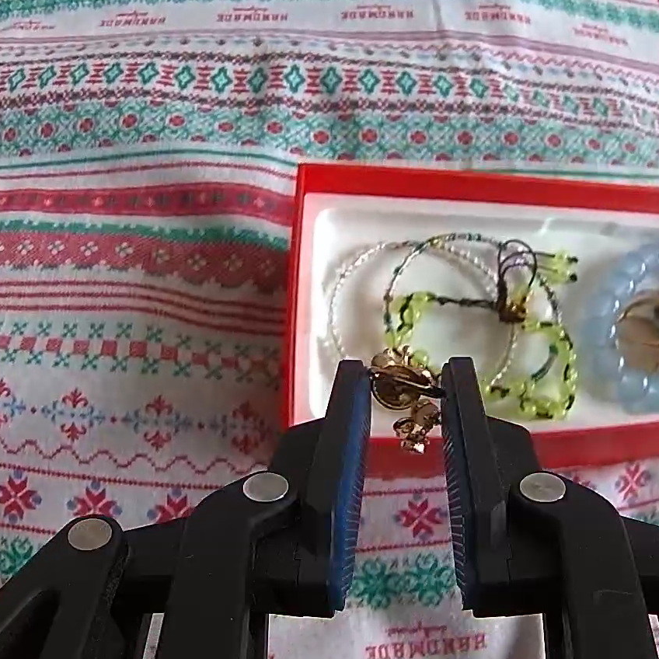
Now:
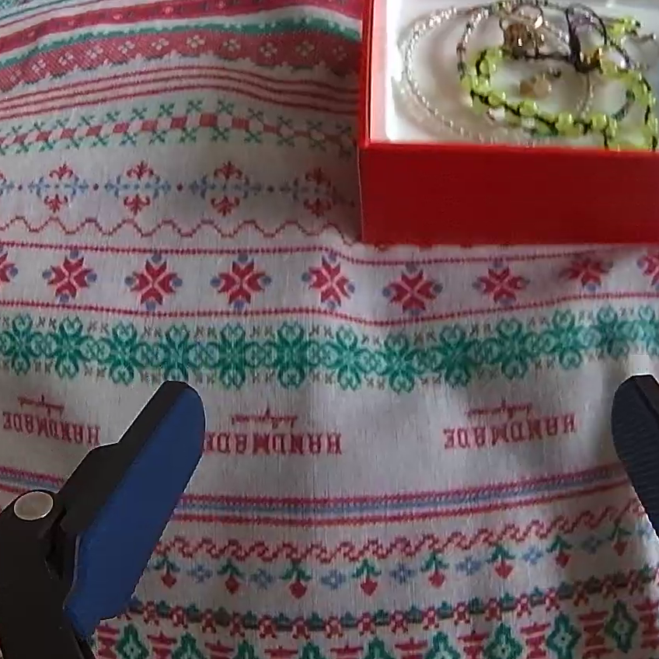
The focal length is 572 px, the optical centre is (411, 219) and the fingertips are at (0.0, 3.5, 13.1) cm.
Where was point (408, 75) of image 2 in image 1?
[333, 329]
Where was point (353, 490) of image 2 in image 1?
out of view
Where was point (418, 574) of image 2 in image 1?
out of view
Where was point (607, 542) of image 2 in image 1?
out of view
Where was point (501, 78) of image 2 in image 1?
[425, 327]
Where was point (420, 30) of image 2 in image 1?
[347, 271]
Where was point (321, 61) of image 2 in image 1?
[249, 277]
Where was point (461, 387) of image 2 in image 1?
[381, 610]
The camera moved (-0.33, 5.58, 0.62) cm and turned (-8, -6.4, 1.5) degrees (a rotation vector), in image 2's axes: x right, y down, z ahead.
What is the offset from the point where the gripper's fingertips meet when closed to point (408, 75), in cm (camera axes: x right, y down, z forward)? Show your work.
Match in image 1: (333, 329)
Lens distortion: small
Corrected for the turn = (333, 329) rotated by (8, 6.4, -1.5) degrees = (400, 248)
Disparity in y = 248 - 75 = 173 px
Pixels from centre = 248 - 219 = 29 px
Depth = (focal length * move down - pixels from centre * move ahead) / disparity = (572 * 5.58 - 29 * 0.62) / 173 = (3191.76 - 17.98) / 173 = 3173.78 / 173 = 18.3 cm
Right of the camera = (x - centre x) * depth / focal length = (408 - 411) * 18.3 / 572 = -0.1 cm
Down from the camera = (y - centre y) * depth / focal length = (75 - 219) * 18.3 / 572 = -4.6 cm
From the fingertips = (right, down, depth) - fingertips = (-0.1, -4.6, 18.3) - (0.0, 3.5, 13.1) = (-0.1, -8.1, 5.2) cm
Between the fingers? no
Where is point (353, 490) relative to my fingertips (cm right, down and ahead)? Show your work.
Match in image 1: out of view, so can't triangulate
Depth by eye ≈ 14.6 cm
Right of the camera ≈ -1.6 cm
Down from the camera ≈ 7.6 cm
From the fingertips = (right, down, depth) - fingertips = (-1.6, 7.6, 14.6) - (0.0, 3.5, 13.1) = (-1.6, 4.1, 1.5) cm
Between the fingers? no
